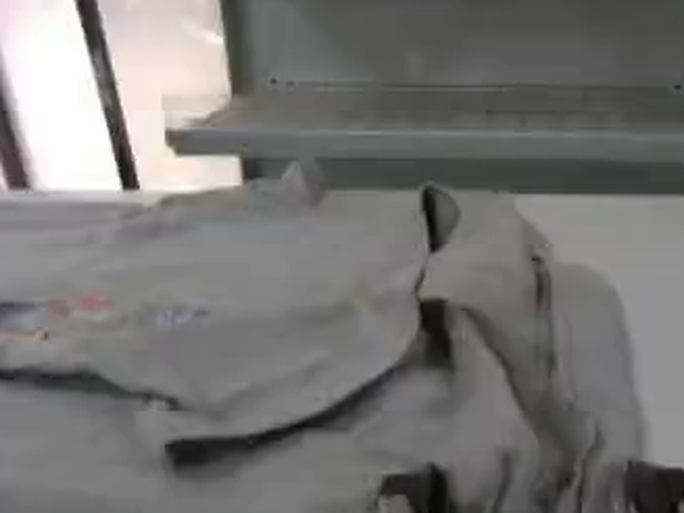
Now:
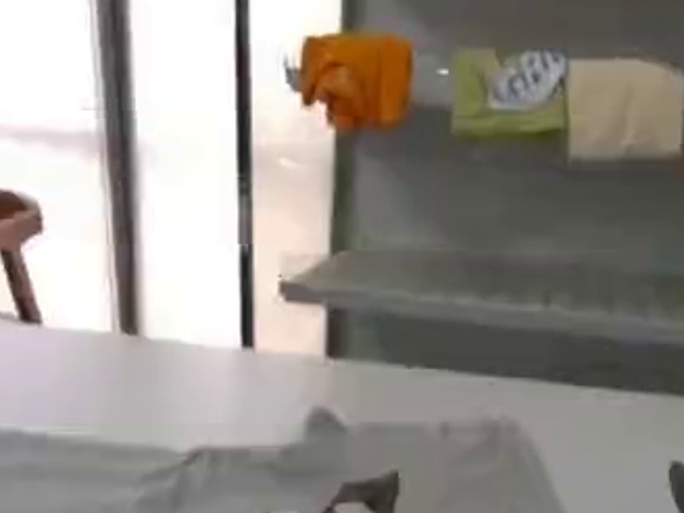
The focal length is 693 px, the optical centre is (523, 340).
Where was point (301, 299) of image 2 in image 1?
[196, 150]
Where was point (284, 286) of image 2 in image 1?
[173, 137]
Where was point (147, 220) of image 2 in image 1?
[19, 86]
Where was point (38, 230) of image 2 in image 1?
out of view
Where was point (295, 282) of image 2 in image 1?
[188, 130]
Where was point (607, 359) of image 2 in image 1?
[566, 194]
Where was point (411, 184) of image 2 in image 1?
[318, 5]
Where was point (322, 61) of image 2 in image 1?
out of view
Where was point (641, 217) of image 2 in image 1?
[590, 22]
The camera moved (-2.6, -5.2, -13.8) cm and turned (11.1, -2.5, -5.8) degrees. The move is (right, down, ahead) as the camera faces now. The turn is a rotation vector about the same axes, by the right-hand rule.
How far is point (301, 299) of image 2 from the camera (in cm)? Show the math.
Match in image 1: (196, 150)
Lens distortion: small
Corrected for the turn = (196, 150) rotated by (-11.1, 2.5, 5.8) degrees = (256, 262)
Disparity in x = 256 - 301 = -45 px
Pixels from centre = 256 - 523 = -267 px
Depth = (focal length * move right - pixels from centre * move ahead) / disparity = (693 * (-2.6) - (-267) * (-13.8)) / (-45) = (-1801.8 - 3684.6) / (-45) = -5486.4 / (-45) = 121.9 cm
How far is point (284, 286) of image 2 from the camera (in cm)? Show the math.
Match in image 1: (173, 137)
Lens distortion: small
Corrected for the turn = (173, 137) rotated by (-11.1, 2.5, 5.8) degrees = (237, 249)
Disparity in x = 237 - 284 = -47 px
Pixels from centre = 237 - 523 = -286 px
Depth = (focal length * move right - pixels from centre * move ahead) / disparity = (693 * (-2.6) - (-286) * (-13.8)) / (-47) = (-1801.8 - 3946.8) / (-47) = -5748.6 / (-47) = 122.3 cm
